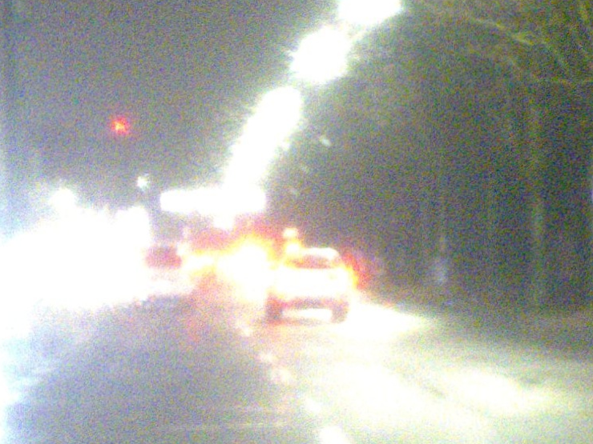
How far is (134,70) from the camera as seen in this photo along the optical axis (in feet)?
139

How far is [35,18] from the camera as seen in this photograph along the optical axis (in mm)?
45330

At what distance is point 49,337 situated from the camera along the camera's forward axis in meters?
42.1

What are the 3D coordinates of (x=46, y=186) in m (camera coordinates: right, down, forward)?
(-3.83, -0.55, 42.12)

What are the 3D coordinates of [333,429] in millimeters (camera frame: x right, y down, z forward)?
(316, 1754, 23369)

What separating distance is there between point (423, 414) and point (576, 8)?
37407 millimetres

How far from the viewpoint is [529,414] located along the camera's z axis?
24991mm

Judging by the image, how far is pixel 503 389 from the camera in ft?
98.0

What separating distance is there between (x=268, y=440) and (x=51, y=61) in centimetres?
2089

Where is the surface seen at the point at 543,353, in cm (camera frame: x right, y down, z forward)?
(479, 254, 5325)

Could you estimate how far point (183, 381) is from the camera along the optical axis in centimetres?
4216

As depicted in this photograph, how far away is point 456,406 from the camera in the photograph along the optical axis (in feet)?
88.5

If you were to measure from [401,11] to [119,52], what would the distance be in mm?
25658

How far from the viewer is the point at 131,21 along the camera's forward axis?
42.3m

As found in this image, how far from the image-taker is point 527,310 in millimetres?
65128
